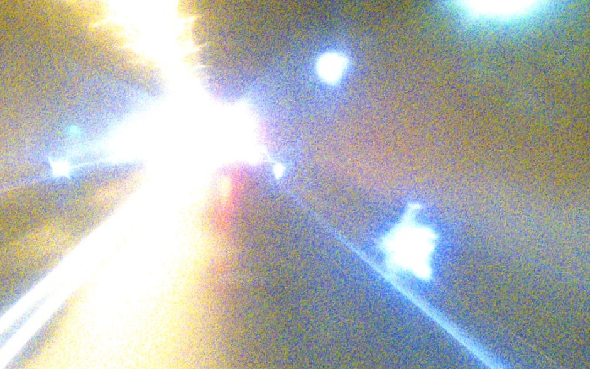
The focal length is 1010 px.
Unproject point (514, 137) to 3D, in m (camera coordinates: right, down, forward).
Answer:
(2.67, -0.55, 12.51)

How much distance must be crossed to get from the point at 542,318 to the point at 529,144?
433cm

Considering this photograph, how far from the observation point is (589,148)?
10.2 meters

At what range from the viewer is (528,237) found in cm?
1135

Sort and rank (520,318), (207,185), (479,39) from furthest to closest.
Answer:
(207,185) → (479,39) → (520,318)

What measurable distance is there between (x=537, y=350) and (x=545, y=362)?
0.35 feet

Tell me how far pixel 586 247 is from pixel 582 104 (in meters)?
1.42

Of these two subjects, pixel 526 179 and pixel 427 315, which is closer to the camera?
pixel 427 315

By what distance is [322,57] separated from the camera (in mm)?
28908

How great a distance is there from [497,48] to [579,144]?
3061 mm

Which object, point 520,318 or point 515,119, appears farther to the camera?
point 515,119

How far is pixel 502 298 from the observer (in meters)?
8.63

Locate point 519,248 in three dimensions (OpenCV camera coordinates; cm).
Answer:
(254, 69, 1176)

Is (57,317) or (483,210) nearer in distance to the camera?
(57,317)

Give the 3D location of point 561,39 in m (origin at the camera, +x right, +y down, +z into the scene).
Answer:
(2.82, -1.47, 10.89)

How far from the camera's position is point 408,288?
1015 centimetres

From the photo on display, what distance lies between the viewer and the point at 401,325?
867 centimetres

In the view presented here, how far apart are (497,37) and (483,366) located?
6713 mm

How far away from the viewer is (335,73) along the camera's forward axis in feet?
94.3

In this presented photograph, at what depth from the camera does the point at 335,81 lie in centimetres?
3010

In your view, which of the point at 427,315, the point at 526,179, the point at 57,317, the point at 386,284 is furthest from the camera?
the point at 526,179

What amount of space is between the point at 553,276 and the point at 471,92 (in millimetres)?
4772

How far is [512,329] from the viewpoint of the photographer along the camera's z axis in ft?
25.0
